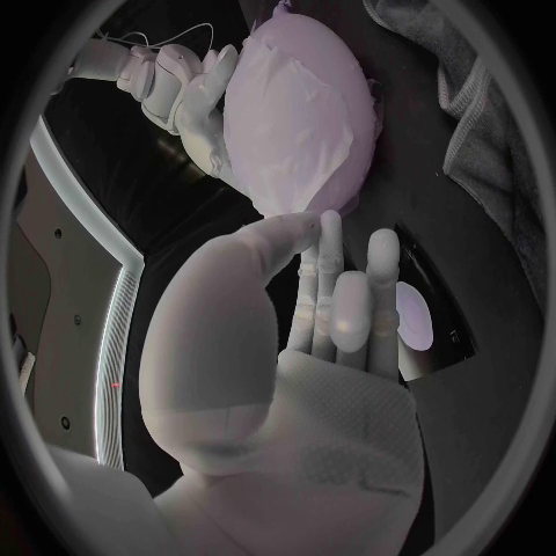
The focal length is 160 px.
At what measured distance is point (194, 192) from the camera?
0.99 m

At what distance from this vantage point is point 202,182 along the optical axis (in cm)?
96.1

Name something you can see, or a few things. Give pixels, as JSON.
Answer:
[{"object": "sheet mask", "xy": [295, 116]}]

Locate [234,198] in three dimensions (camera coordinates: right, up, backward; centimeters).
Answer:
(-31.5, 43.9, -100.3)

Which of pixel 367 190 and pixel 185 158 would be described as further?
pixel 185 158

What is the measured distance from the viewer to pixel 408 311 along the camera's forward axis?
16.3cm

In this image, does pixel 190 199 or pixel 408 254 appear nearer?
pixel 408 254

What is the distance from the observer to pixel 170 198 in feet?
3.11

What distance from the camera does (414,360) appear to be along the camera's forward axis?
0.17 metres

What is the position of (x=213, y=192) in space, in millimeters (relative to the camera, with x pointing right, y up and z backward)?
(-491, 505, -1035)

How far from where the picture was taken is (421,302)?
13.6 centimetres

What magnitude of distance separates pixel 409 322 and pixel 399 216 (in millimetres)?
113

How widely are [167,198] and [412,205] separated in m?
1.34

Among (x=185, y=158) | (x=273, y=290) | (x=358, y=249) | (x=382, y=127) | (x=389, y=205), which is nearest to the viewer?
(x=382, y=127)

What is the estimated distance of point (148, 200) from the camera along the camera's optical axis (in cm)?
89.1

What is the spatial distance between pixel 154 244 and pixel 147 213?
27.3cm

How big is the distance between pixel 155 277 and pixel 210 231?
541mm

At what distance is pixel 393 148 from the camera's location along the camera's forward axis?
0.374 ft
